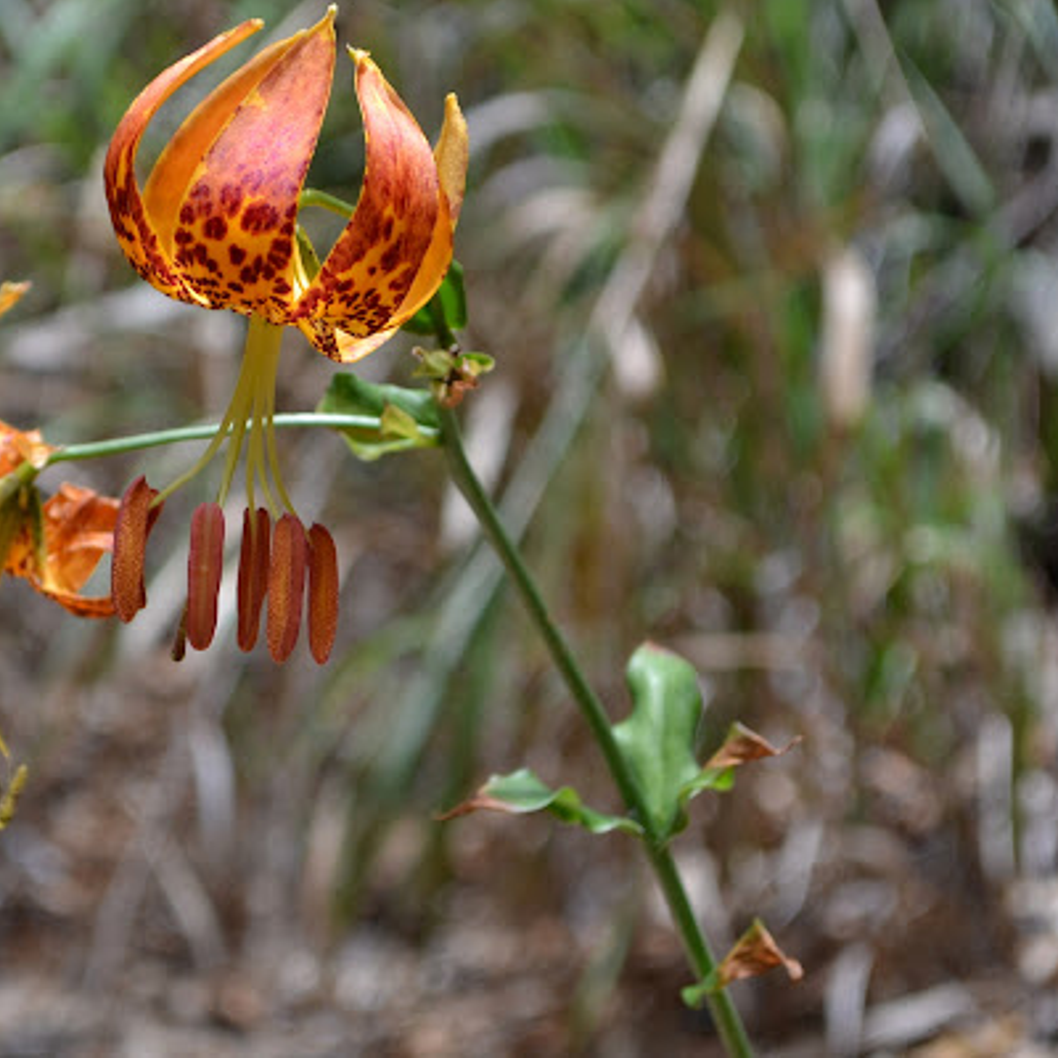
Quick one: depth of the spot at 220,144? Around 0.387 meters
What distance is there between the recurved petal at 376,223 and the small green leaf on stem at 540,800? Around 0.105 meters
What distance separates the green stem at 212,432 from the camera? Around 0.404 meters
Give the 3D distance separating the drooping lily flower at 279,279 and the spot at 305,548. Around 0.042 meters
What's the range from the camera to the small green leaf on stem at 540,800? Around 0.428 meters
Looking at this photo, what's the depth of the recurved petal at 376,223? Around 0.382 meters
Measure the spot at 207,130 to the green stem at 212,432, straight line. Around 0.050 meters
